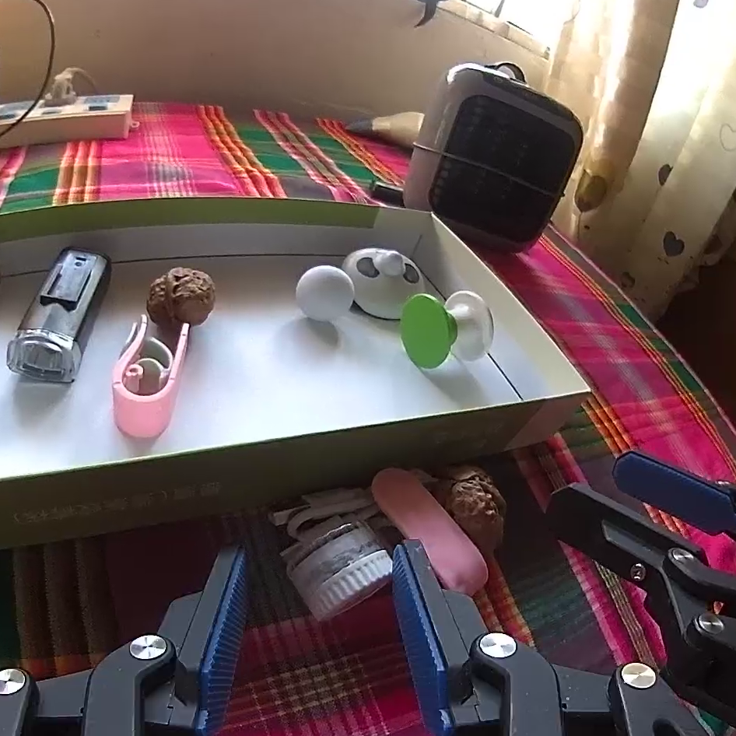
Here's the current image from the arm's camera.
If you number the objects in this photo along a horizontal line so that the white ball-headed knob at (325, 291) gets a larger number than the brown wrinkled walnut at (183, 295), do you start counting from the left or right?
left

If a scanner swept across the photo starting from its right edge, which would it reach first, the brown wrinkled walnut at (183, 295) or the pink oblong eraser-like bar at (403, 499)?
the pink oblong eraser-like bar

Measuring distance in pixels from the image's bottom edge, which of the pink oblong eraser-like bar at (403, 499) or the brown wrinkled walnut at (183, 295) is closer?
the pink oblong eraser-like bar

